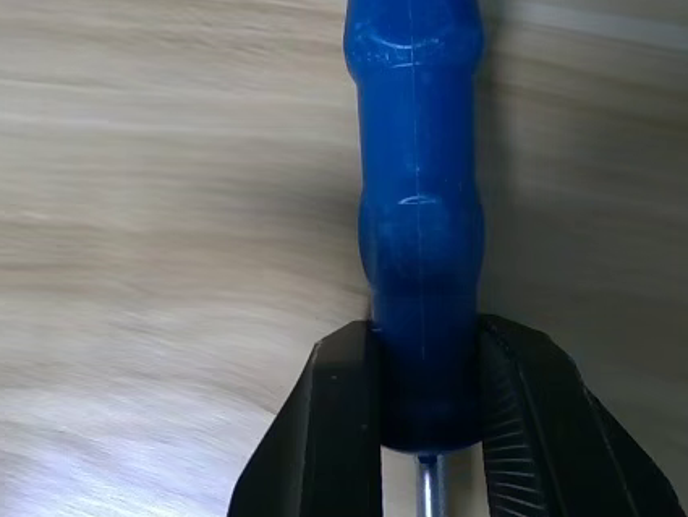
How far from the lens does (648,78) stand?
0.118m

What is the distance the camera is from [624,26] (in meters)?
0.118

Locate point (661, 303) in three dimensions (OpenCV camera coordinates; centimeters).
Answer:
(5.8, 0.8, 11.4)

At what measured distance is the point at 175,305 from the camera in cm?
11.4

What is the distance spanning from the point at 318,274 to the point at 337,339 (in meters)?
0.029

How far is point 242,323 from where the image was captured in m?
0.114

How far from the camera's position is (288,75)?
0.118 metres

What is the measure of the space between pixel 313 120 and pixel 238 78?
1.6cm

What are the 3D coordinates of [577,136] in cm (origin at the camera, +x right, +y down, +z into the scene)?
(4.3, -2.2, 11.7)

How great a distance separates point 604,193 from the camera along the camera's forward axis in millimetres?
116

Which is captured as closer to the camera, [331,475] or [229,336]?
[331,475]

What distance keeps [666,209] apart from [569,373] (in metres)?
0.057

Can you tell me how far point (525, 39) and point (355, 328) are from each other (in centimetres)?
6.5

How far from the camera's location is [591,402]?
7.1 centimetres

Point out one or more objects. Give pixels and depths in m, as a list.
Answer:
- small blue-handled screwdriver (418, 151): 0.090 m

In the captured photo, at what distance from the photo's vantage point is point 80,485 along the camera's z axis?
0.364 ft

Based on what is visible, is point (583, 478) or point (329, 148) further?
point (329, 148)

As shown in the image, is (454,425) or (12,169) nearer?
(454,425)
